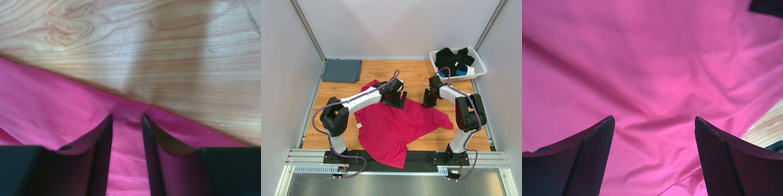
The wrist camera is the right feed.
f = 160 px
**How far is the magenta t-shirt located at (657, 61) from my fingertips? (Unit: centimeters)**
9.1 centimeters

